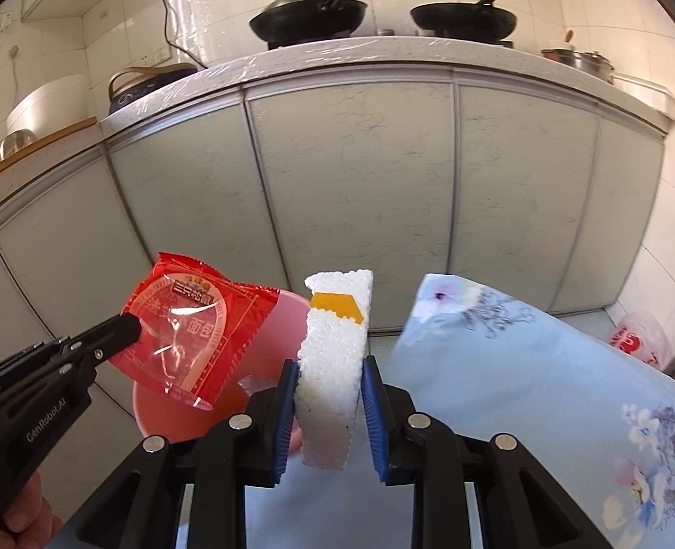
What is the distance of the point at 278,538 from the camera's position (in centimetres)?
13.5

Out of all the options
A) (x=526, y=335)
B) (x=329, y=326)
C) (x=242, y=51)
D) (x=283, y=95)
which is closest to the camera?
(x=329, y=326)

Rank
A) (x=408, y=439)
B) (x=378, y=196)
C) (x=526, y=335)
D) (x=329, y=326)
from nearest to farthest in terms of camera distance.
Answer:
(x=408, y=439) → (x=329, y=326) → (x=526, y=335) → (x=378, y=196)

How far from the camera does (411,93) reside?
17.83 inches

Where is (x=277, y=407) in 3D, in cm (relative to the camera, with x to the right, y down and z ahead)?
(-1.9, 4.2, 8.5)

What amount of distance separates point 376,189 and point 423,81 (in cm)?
24.3

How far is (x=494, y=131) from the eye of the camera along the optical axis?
477mm

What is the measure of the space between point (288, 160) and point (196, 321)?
460 millimetres

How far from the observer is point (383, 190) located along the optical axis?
0.58m

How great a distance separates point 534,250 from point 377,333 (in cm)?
50.7

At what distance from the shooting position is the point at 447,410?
20.5cm

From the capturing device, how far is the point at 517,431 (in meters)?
0.18

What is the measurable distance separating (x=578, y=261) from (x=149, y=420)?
1.01 m

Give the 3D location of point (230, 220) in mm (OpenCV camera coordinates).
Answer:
(-242, -124, 625)

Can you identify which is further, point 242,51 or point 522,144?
point 242,51

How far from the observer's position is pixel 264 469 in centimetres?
6.1

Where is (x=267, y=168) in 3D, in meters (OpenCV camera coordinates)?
(-0.139, -0.215, 0.553)

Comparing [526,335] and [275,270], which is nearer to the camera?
[526,335]

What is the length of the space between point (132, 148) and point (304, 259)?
0.50 meters

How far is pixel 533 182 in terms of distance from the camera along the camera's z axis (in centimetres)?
52.9

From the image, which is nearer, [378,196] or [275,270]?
[378,196]

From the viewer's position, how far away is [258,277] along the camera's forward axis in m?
0.72

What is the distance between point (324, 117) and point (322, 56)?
12.1cm
